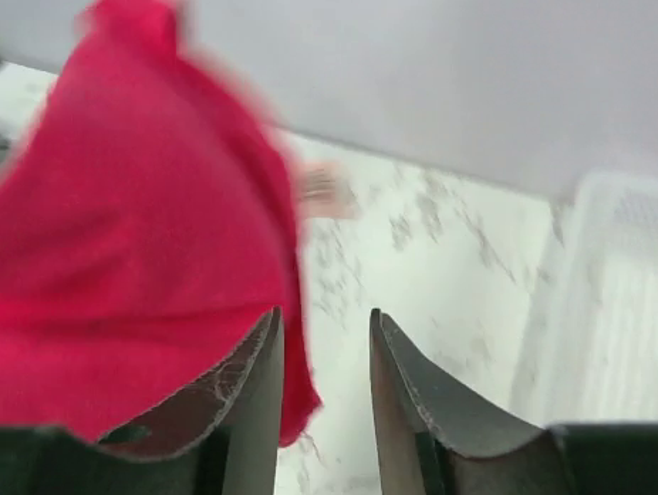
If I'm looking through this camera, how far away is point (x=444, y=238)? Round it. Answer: Approximately 0.69 metres.
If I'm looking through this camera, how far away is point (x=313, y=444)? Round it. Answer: Approximately 0.57 metres.
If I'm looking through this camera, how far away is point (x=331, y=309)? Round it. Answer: Approximately 0.65 metres.
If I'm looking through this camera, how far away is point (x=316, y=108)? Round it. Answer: Approximately 0.75 metres.
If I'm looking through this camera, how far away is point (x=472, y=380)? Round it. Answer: Approximately 0.59 metres.
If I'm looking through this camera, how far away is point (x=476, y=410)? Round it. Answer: Approximately 0.08 metres.
